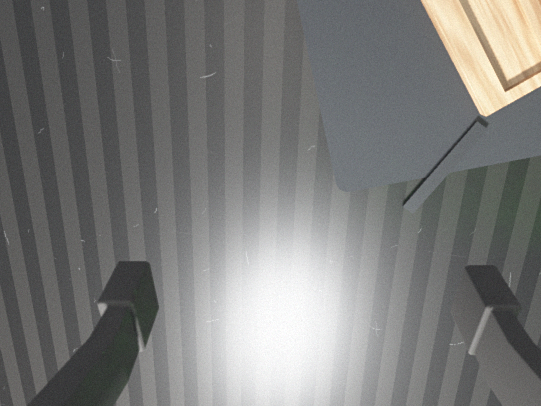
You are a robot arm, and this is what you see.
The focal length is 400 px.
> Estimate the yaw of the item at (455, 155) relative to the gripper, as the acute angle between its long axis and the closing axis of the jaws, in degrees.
About 57 degrees.
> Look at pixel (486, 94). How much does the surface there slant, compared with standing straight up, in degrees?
About 90 degrees.
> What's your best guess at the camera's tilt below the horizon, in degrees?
About 67 degrees.
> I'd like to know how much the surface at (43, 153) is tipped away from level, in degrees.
About 0 degrees.
